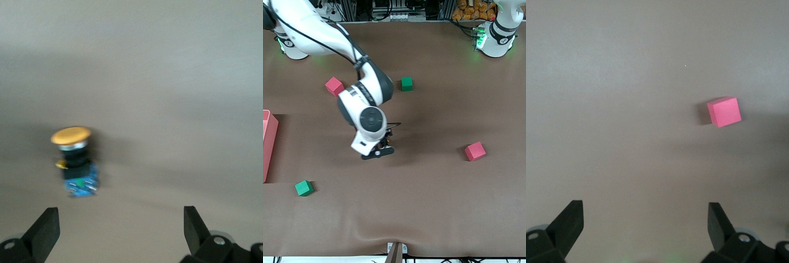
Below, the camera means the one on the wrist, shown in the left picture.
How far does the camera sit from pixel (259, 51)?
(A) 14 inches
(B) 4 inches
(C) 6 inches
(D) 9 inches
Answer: D
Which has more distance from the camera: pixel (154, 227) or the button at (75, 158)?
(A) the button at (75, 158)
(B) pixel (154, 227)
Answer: B
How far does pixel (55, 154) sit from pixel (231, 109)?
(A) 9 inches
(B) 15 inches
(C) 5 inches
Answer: A
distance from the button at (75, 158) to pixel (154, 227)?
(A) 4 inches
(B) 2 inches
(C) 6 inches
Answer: C
